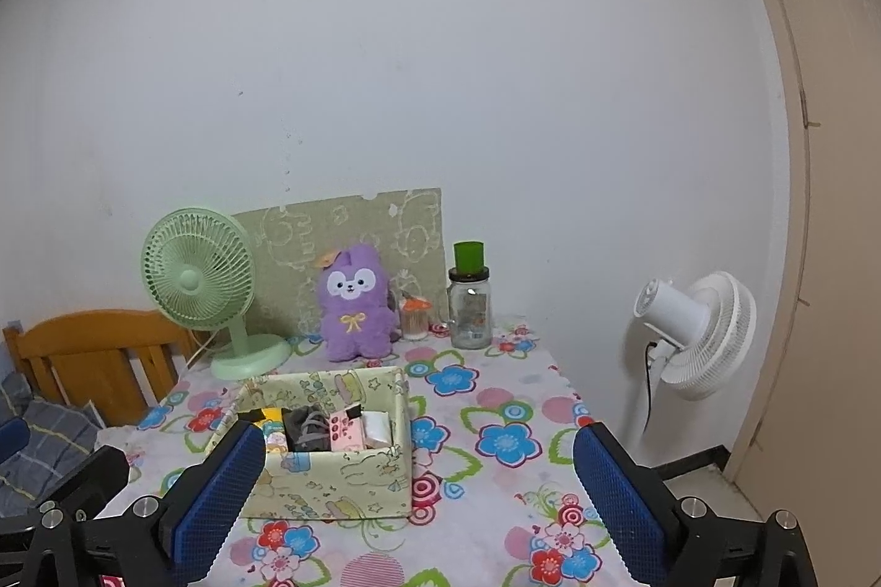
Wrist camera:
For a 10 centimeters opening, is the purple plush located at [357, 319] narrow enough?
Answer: No.
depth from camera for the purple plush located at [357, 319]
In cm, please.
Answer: 66.8 centimeters.
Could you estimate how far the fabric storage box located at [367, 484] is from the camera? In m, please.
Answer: 0.321 meters.
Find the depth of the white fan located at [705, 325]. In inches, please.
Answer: 24.3 inches.
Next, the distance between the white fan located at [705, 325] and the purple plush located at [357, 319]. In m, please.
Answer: 0.692 meters.
